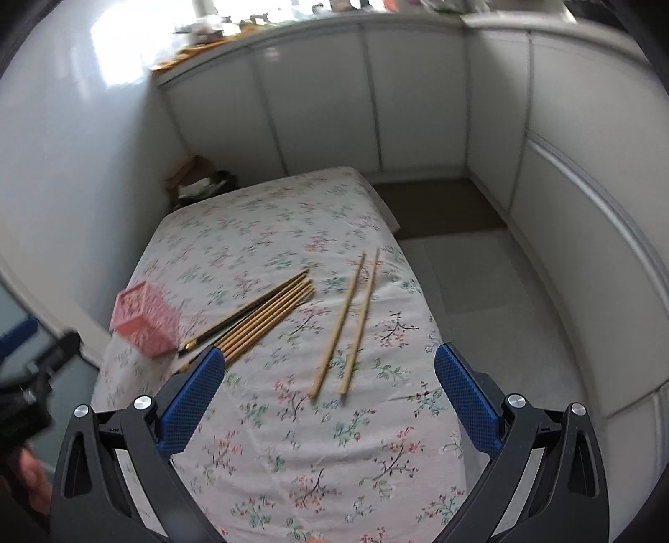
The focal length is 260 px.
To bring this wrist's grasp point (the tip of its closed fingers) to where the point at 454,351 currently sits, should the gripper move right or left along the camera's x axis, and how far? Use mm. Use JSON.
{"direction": "right", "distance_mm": 52}

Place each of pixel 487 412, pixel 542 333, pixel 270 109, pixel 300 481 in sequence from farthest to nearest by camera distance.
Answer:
pixel 270 109, pixel 542 333, pixel 300 481, pixel 487 412

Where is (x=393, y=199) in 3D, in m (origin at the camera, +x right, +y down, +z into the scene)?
(0.264, -0.328, 1.028)

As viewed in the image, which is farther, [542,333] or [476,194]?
[476,194]

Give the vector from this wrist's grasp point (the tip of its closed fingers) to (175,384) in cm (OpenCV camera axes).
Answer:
(-5.7, 0.2, -5.5)

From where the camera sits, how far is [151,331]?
1.008ft

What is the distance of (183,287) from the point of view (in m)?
0.443

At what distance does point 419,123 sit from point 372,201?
0.615 meters

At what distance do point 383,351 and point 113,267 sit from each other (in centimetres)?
72.5

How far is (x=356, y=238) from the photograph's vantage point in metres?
0.437

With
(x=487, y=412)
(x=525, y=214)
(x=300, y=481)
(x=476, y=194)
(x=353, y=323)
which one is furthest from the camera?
(x=476, y=194)

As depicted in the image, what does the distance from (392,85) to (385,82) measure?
2.9 cm

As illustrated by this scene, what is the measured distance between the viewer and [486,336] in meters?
0.587

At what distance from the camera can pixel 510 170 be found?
0.649m

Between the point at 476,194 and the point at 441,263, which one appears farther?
the point at 476,194

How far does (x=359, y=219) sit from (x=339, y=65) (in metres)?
0.680

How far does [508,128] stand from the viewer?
573mm

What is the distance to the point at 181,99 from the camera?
0.716m

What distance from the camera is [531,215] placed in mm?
596

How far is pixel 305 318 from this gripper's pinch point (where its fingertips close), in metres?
0.228

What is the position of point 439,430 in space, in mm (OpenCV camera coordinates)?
(115, 161, 220)

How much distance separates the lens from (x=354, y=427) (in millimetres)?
244

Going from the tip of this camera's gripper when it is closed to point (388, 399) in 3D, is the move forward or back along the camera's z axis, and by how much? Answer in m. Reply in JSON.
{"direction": "forward", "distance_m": 0.128}

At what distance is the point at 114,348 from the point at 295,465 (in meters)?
0.421

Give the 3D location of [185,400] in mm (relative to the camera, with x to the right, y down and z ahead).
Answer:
(-49, 42, 70)

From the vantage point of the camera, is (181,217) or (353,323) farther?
(181,217)

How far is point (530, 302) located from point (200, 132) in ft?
4.426
